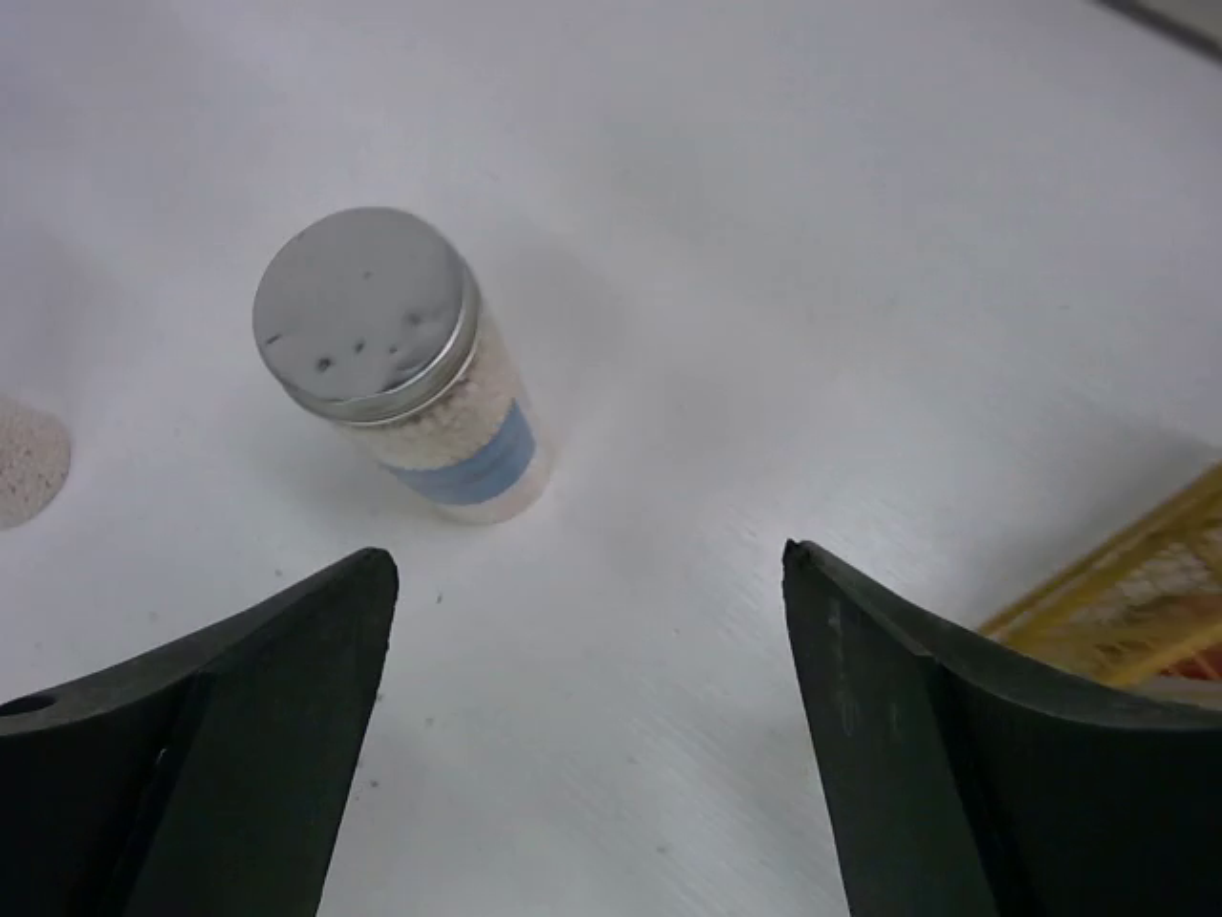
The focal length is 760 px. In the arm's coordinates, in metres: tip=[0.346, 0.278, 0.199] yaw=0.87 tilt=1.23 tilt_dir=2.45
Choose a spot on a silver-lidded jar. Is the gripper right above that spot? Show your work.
Silver-lidded jar: at (375, 329)
Spot straight below the gripper: (621, 656)
Gap right in the picture ≈ -0.055 m
Gap up in the picture ≈ 0.066 m
Picture right, in the arm's axes = (cos(yaw), sin(yaw)) = (cos(0.87), sin(0.87)) = (0.645, 0.764)
Picture up, in the arm's axes = (-sin(yaw), cos(yaw)) = (-0.764, 0.645)
Move = gap right × picture right + gap up × picture up = -0.055 × (0.645, 0.764) + 0.066 × (-0.764, 0.645) = (-0.086, 0.001) m
Target = tip + move = (0.346, 0.278) + (-0.086, 0.001) = (0.260, 0.279) m
Length of the move = √((-0.086)² + 0.001²) = 0.086 m
Lined up (within 0.02 m)? 0.086 ≥ 0.02, so no
